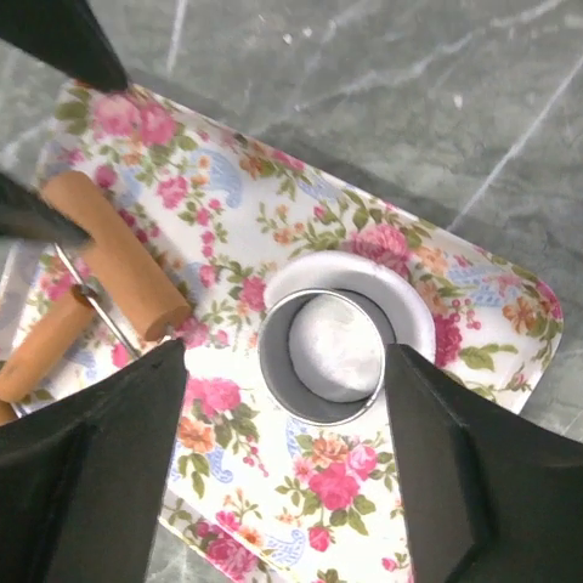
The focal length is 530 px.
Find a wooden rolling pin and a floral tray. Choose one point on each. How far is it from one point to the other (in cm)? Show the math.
Wooden rolling pin: at (141, 290), depth ≈ 27.3 cm
Floral tray: at (281, 494), depth ≈ 28.1 cm
Offset across the image ≈ 13.1 cm
Depth offset = 28.1 − 27.3 = 0.8 cm
Distance = √(offset across the image² + depth offset²) = √(13.1² + 0.8²) = 13.1 cm
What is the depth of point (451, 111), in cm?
23.9
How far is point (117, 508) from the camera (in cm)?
9.0
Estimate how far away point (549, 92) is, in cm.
22.3
